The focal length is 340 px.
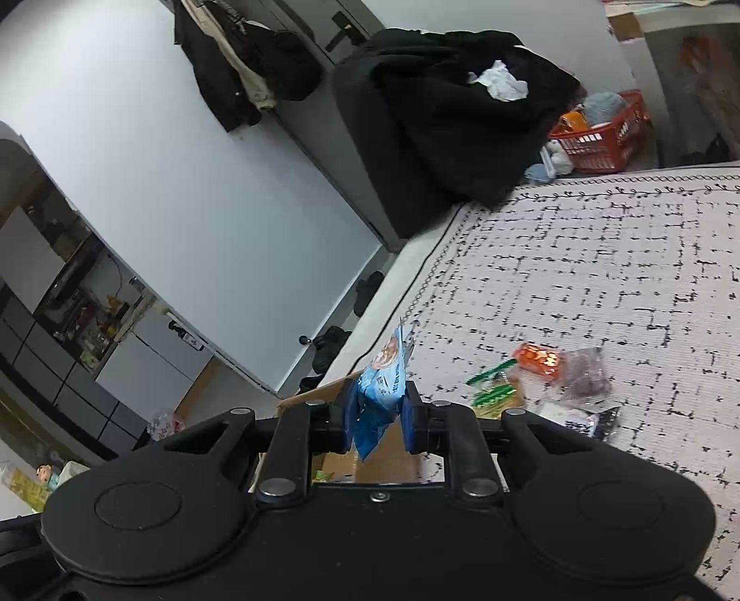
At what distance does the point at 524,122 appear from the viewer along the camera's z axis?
1.766 feet

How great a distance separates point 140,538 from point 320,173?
168.0 centimetres

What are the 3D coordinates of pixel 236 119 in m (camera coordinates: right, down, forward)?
(-0.605, -0.781, 1.212)

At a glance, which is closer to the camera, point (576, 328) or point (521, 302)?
point (576, 328)

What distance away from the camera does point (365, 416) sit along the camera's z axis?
0.13 meters

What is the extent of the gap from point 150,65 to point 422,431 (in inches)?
67.89

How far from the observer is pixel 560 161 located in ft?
1.62

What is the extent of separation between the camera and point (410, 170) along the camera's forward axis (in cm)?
55.7

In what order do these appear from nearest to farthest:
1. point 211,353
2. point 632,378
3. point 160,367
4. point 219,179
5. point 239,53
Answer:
point 632,378
point 239,53
point 219,179
point 160,367
point 211,353

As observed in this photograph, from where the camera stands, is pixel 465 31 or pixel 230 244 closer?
pixel 465 31

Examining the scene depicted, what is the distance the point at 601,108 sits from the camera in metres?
0.43

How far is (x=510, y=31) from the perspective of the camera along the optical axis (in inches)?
24.47

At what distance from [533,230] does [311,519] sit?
476 mm

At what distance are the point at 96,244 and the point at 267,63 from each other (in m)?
2.20

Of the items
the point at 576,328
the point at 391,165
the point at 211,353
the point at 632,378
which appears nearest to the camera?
the point at 632,378

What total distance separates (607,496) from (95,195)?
1507 millimetres

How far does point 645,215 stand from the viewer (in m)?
0.31

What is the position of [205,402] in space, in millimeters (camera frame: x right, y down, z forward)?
(-1183, 659, 2061)

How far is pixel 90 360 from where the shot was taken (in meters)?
1.96

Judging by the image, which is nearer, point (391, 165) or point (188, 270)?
point (391, 165)

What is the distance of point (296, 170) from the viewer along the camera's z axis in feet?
4.86

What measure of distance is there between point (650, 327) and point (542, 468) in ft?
0.93

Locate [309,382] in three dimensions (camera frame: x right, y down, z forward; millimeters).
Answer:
(-270, 296, 1289)
